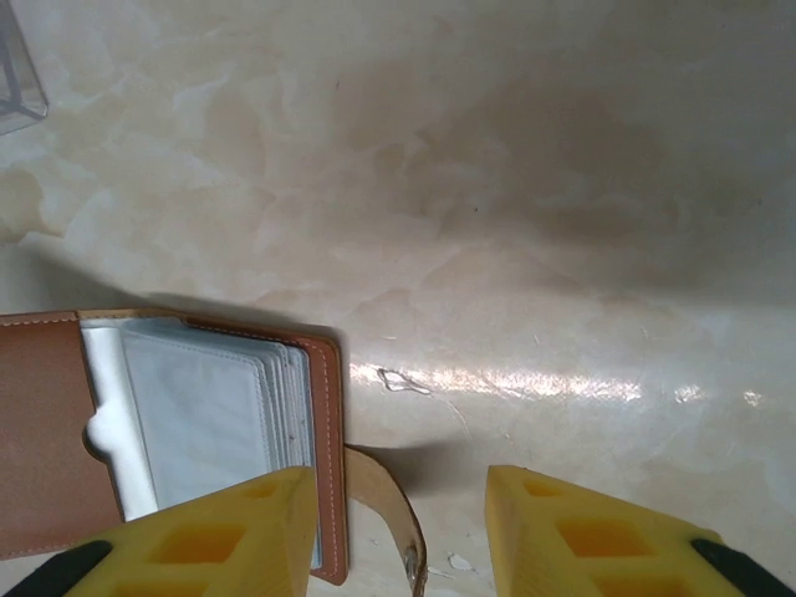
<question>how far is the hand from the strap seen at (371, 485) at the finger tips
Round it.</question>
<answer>Around 8 cm.</answer>
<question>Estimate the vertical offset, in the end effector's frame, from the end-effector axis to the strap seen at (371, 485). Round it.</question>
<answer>Down: 6 cm.</answer>
